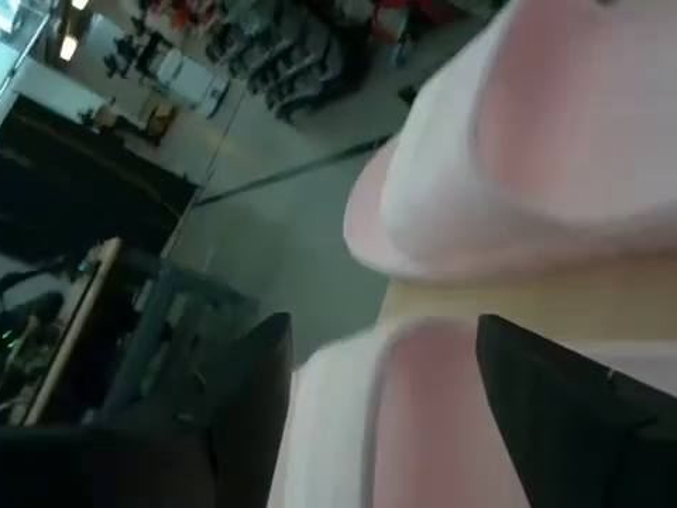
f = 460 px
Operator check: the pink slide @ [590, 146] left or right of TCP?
Right.
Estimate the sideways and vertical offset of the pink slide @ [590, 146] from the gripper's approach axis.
6.9 centimetres to the right / 3.9 centimetres up.
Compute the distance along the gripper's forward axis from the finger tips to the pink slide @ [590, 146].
5.4 centimetres.
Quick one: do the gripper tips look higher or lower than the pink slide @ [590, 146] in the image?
Lower.
